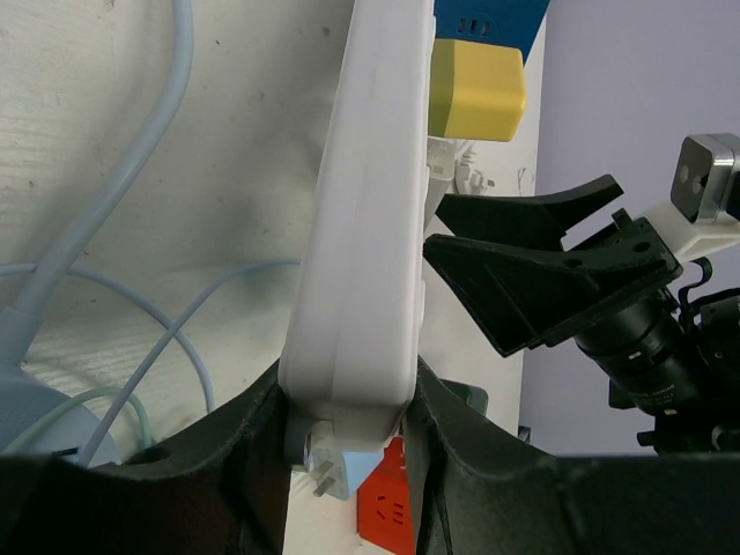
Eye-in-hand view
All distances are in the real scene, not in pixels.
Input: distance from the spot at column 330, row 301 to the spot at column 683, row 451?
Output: About 29.5 cm.
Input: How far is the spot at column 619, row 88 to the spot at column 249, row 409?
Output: About 78.6 cm.
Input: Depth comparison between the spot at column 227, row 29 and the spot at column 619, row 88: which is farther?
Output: The spot at column 619, row 88.
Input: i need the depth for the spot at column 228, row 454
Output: About 7.1 cm.
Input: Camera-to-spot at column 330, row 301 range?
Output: About 11.4 cm.
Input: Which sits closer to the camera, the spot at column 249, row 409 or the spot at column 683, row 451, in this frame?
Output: The spot at column 249, row 409.
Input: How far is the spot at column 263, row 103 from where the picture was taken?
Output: About 22.5 cm.
